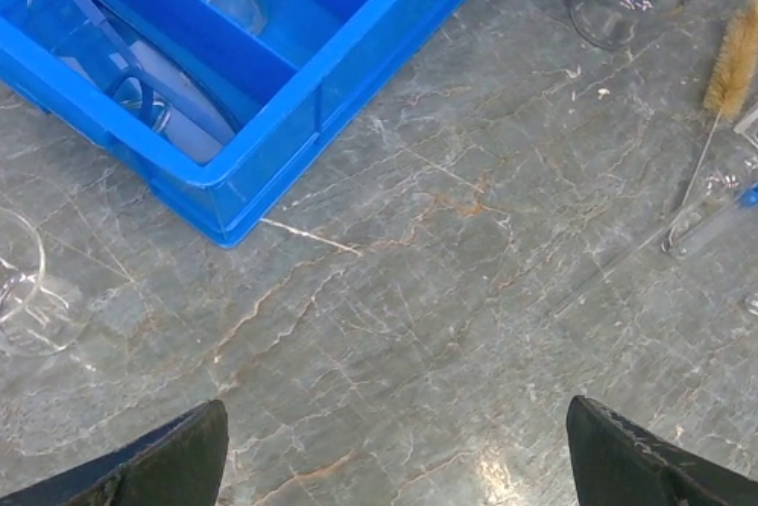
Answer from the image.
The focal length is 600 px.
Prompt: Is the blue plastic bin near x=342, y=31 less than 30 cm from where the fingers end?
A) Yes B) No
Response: A

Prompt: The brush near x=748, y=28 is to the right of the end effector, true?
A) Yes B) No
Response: A

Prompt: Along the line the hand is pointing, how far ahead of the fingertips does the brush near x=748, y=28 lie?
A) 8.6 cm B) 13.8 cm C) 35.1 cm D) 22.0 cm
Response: C

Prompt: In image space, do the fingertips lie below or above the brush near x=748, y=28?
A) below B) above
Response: A

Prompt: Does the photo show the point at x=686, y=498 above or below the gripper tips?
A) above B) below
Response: B

